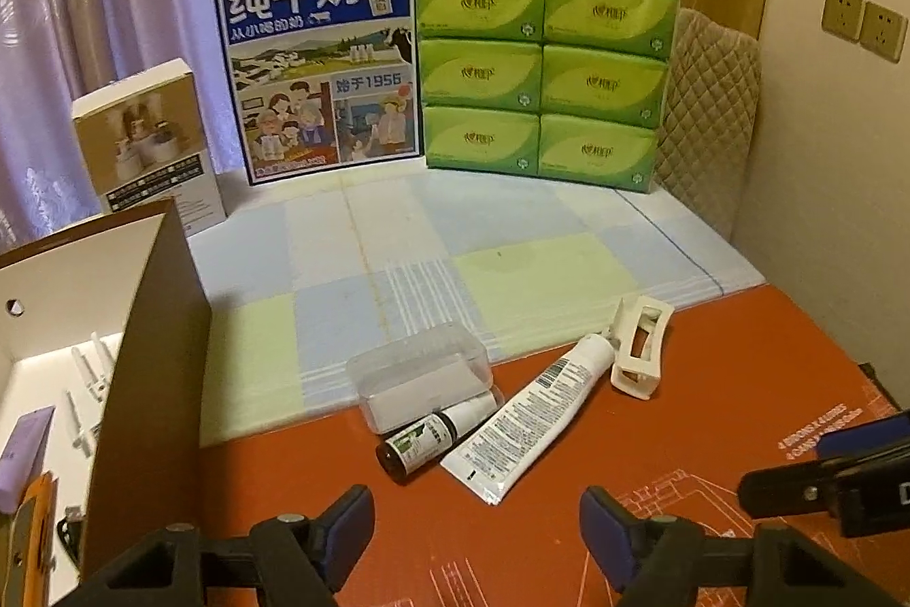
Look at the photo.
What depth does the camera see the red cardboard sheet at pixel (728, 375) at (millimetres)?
About 365 mm.
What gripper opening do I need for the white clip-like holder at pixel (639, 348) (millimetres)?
About 38 mm.
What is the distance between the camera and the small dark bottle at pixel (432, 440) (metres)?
About 0.302 m.
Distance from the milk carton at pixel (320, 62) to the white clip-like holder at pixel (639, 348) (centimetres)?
About 45.7 cm.
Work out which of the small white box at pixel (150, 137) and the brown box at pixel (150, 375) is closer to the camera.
The brown box.
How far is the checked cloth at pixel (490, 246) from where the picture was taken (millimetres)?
About 468 mm.
